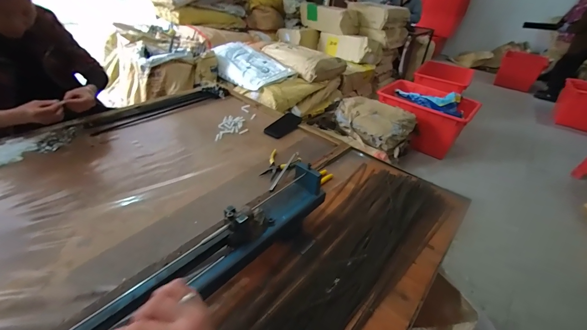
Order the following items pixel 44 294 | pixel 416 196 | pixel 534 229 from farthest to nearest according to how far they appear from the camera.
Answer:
pixel 534 229 → pixel 416 196 → pixel 44 294

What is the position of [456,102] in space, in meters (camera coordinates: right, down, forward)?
(1.278, -0.488, 2.120)

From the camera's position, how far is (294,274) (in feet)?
1.869

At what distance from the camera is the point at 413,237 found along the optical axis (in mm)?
668

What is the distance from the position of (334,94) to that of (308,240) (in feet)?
5.900

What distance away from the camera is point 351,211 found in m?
0.724

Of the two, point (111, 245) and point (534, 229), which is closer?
point (111, 245)

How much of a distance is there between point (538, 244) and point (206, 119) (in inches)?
86.25

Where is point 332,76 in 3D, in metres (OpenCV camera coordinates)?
(0.309, -0.711, 2.168)

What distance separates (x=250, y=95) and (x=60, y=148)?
3.879 ft

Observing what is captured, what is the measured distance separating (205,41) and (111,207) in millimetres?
1760

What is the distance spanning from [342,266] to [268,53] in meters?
2.099

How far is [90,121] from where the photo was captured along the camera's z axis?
3.145 ft

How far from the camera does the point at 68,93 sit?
0.906 meters

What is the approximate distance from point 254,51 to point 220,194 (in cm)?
171.7

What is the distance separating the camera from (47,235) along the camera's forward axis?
62.8 cm

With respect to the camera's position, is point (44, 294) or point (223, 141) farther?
point (223, 141)

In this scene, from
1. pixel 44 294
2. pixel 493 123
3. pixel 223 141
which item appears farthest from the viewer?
pixel 493 123

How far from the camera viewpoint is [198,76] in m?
1.953

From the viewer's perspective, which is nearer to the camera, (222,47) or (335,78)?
(222,47)

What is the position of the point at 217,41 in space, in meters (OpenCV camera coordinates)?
(-0.618, -1.005, 2.202)

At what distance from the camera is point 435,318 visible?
2.267ft

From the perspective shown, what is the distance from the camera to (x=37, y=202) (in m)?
0.696
